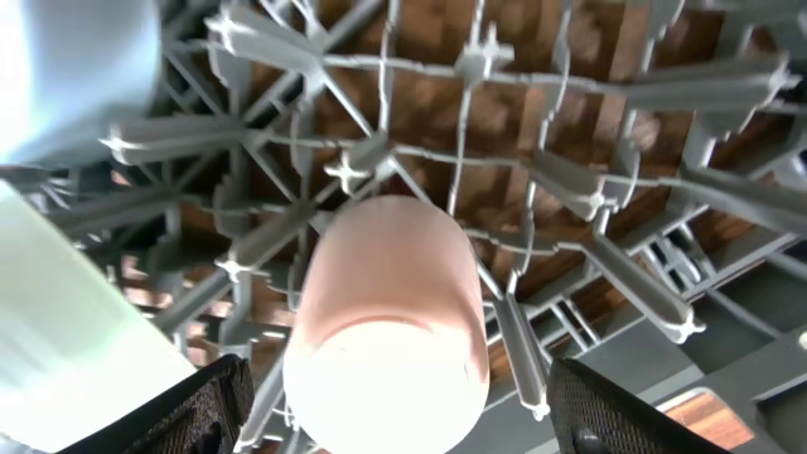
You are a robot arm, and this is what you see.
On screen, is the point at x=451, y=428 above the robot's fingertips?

no

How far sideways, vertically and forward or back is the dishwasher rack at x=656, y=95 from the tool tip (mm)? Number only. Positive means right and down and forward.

(100, -52, 96)

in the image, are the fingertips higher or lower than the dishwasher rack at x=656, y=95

lower

